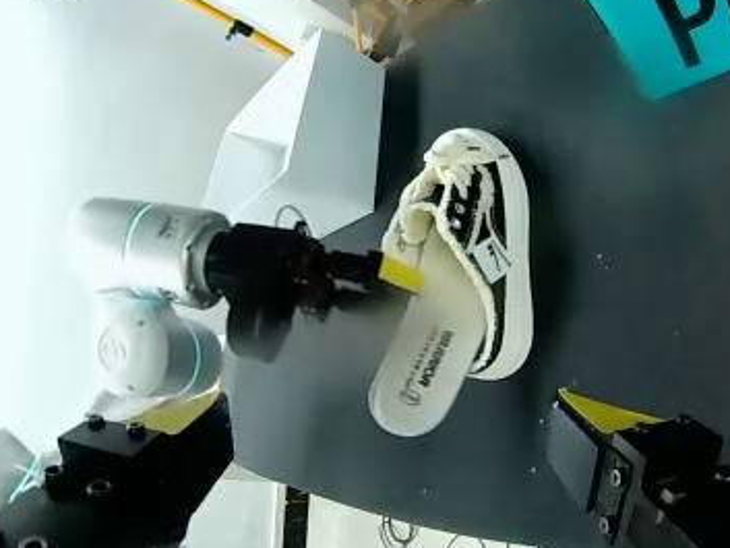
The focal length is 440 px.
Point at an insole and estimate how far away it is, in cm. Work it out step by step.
Location: (443, 325)
Edges: (399, 327), (475, 355)
Apparent span = sqrt((475 - 399)**2 + (355 - 327)**2) = 81 px
Physical span ~ 6.3 cm
Distance = focal length * physical span / apparent span = 440 * 6.3 / 81 = 34.2 cm
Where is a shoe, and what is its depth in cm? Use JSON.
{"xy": [466, 195], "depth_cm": 37.2}
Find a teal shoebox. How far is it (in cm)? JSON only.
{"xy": [728, 13], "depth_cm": 22.0}
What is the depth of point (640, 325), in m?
0.289
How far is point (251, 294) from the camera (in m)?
0.338
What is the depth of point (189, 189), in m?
1.677
